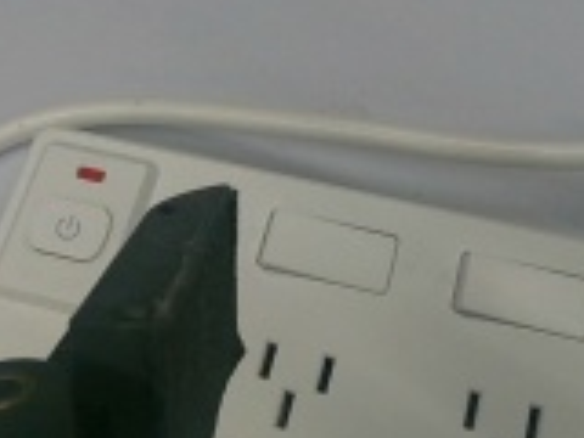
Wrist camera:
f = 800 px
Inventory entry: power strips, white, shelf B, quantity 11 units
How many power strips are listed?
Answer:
11 units
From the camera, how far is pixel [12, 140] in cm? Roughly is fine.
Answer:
22 centimeters.
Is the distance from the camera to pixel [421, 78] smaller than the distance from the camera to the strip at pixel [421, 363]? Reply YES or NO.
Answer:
NO.
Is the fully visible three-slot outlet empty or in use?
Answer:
empty
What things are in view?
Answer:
white power strip, white cable, dark gripper finger
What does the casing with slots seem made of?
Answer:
plastic
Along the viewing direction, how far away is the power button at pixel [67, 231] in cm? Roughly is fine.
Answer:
18 centimeters.
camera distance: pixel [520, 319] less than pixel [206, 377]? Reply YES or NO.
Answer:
NO.
